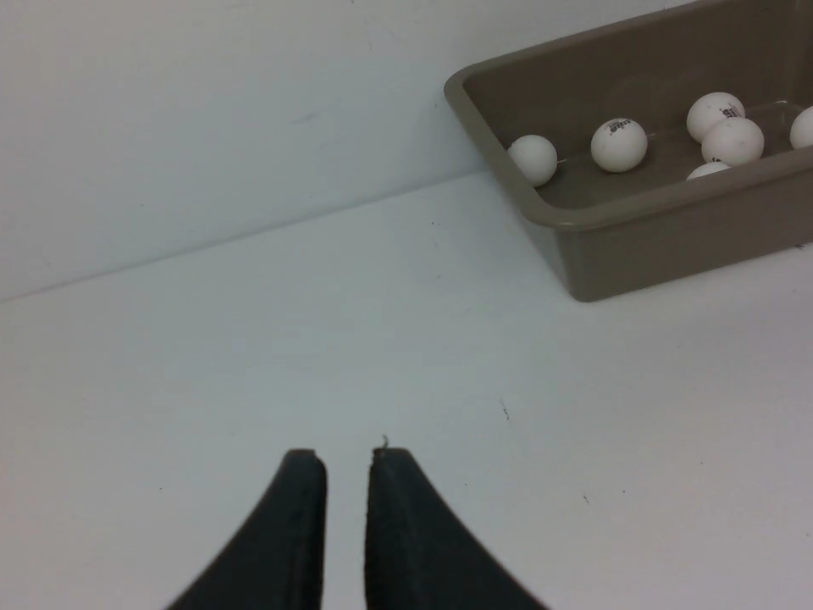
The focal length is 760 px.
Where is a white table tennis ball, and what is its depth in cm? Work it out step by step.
Pixel: (618, 142)
Endpoints: (591, 145), (647, 145)
Span in the image = 647 - 591 = 56 px
Real span: about 4.0 cm
Depth = focal length * real span / span in the image = 760 * 4.0 / 56 = 54.3 cm
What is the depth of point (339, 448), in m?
0.450
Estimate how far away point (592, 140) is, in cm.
61.9
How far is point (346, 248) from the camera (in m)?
0.602
